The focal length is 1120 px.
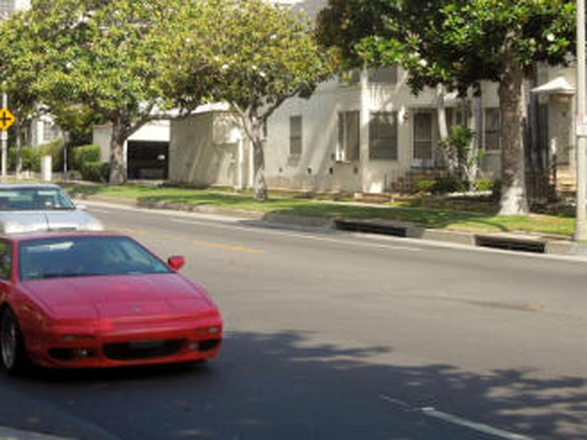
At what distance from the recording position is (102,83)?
46.5 metres

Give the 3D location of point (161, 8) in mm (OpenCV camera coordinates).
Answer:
(-5901, -9498, 49750)

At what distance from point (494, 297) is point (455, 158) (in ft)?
75.2

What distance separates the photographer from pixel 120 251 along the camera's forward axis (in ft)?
36.1

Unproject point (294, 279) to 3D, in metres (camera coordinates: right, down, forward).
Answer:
(0.01, 0.92, 17.38)

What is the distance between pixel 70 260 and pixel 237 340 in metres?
2.03

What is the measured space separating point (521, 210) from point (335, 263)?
10536mm

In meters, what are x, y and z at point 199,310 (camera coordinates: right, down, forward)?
(-0.83, 0.79, 9.93)

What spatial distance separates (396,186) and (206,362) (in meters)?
30.2

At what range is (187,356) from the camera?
9834 millimetres

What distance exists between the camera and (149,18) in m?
49.5

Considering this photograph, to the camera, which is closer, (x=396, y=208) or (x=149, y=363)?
(x=149, y=363)

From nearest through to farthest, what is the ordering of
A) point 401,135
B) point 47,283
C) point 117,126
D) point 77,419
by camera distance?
point 77,419, point 47,283, point 401,135, point 117,126

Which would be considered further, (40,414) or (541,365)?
(541,365)

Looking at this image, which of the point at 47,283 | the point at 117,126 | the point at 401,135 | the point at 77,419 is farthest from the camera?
the point at 117,126

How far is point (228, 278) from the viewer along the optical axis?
17457 mm

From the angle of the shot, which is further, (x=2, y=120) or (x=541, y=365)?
(x=2, y=120)

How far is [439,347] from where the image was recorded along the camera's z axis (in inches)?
441

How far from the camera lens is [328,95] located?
142ft

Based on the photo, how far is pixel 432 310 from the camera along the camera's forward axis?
14006 millimetres

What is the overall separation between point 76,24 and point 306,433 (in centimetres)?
4510

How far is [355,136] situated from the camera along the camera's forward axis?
41980 millimetres

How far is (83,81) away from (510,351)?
1484 inches
